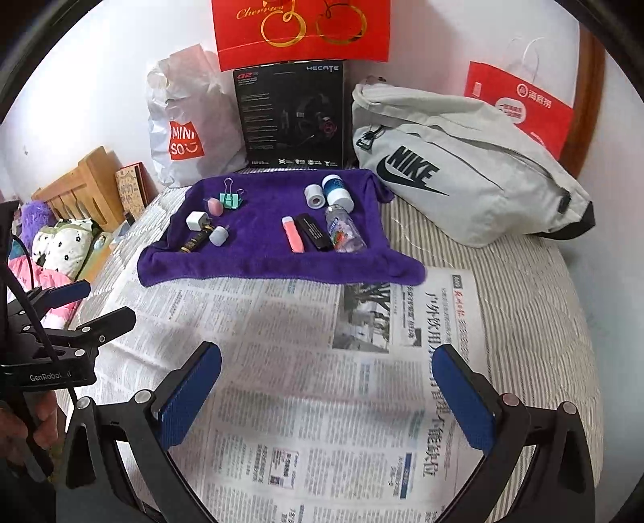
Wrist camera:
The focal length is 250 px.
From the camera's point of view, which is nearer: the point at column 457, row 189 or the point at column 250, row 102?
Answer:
The point at column 457, row 189.
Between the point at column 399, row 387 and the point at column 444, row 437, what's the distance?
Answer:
7.2 centimeters.
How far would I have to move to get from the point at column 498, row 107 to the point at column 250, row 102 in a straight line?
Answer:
46.5 centimeters.
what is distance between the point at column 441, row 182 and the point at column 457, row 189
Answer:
2.8 centimeters.
